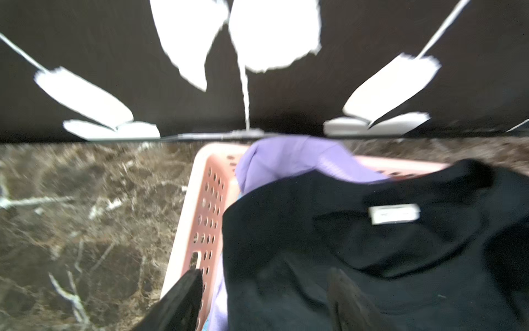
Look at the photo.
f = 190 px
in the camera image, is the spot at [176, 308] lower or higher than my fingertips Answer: Lower.
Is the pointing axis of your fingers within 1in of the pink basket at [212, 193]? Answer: no
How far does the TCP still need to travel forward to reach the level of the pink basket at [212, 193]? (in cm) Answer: About 10cm.
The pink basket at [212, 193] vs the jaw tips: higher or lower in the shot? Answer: Higher.
